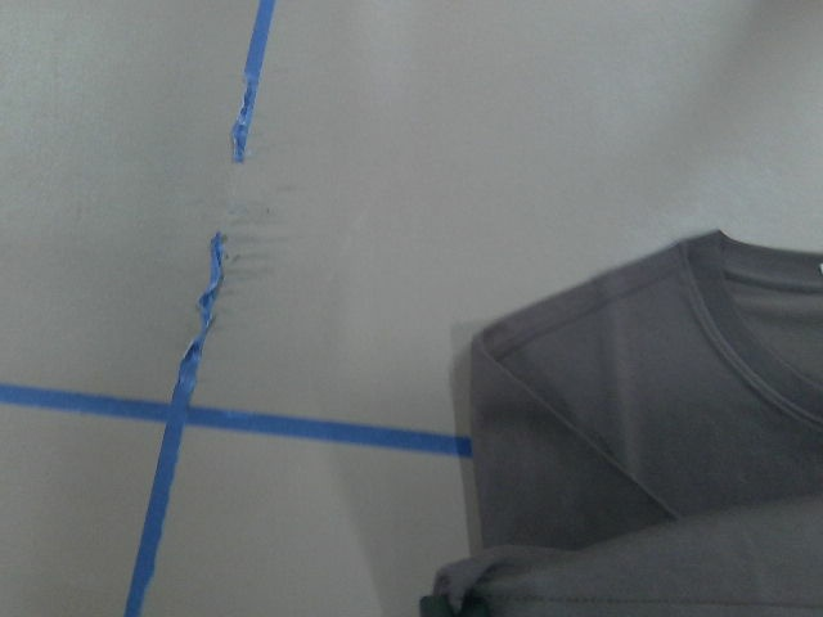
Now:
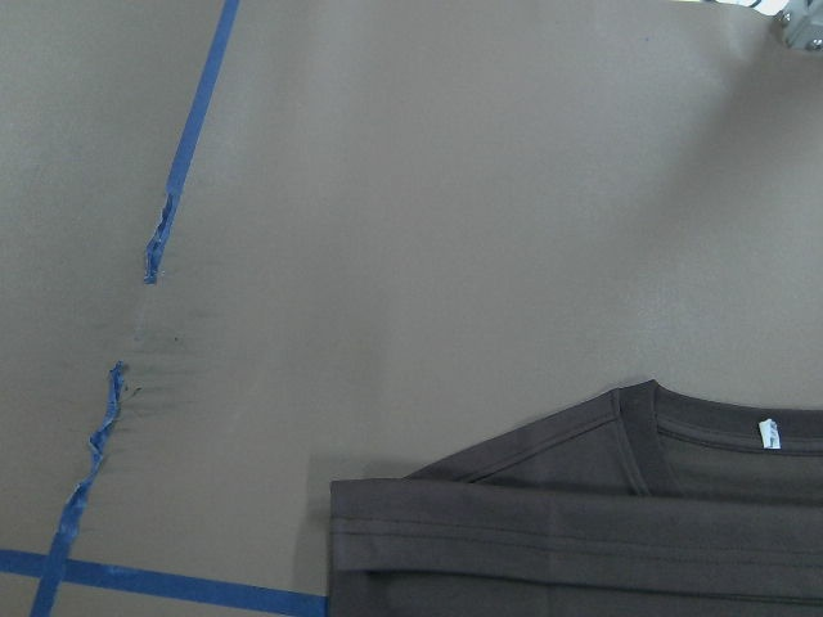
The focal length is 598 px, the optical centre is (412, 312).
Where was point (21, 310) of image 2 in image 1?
[121, 191]
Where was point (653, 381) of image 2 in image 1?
[719, 231]
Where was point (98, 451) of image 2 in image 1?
[207, 312]
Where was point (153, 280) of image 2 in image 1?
[241, 159]
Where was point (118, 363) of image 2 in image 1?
[217, 234]
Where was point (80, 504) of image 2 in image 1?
[195, 358]
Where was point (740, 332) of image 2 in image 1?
[798, 186]
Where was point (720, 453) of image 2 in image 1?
[785, 294]
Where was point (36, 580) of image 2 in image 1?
[162, 425]
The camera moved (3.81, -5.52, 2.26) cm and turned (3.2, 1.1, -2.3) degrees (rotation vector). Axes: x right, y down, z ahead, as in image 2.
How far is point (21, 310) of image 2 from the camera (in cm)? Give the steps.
In image 1: (121, 191)
Lens distortion: small
With the camera's turn undone = (121, 191) rotated by (-3.2, -1.1, 2.3) degrees = (114, 213)
Parallax in y = 213 - 310 = -97 px
Pixels from centre = 213 - 312 = -99 px
Depth = (focal length · move down - pixels from centre · move ahead) / parallax = (598 · (-5.52) - (-99) · 2.26) / (-97) = (-3300.96 - (-223.74)) / (-97) = -3077.22 / (-97) = 31.7 cm
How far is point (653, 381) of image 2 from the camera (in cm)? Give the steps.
In image 1: (719, 231)
Lens distortion: small
With the camera's turn undone = (719, 231) rotated by (-3.2, -1.1, 2.3) degrees = (705, 277)
Parallax in y = 277 - 381 = -104 px
Pixels from centre = 277 - 312 = -35 px
Depth = (focal length · move down - pixels from centre · move ahead) / parallax = (598 · (-5.52) - (-35) · 2.26) / (-104) = (-3300.96 - (-79.1)) / (-104) = -3221.86 / (-104) = 31.0 cm
